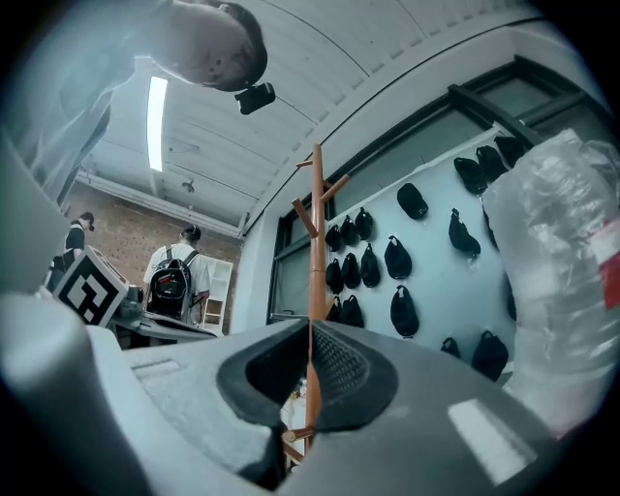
The rack at column 316, row 253 has a depth from the camera of 30 centimetres.
Along the camera's viewing axis, the surface at column 355, row 238 is 112 centimetres out.
As far as I can tell, the surface at column 377, row 239 is 97 centimetres from the camera.
The surface at column 355, row 238 lies at a distance from the rack at column 316, row 253 of about 89 centimetres.
Out of the surface at column 233, row 222 and the surface at column 423, row 334, closest to the camera is the surface at column 423, row 334.
The surface at column 253, row 239 has a depth from the camera of 232 centimetres.
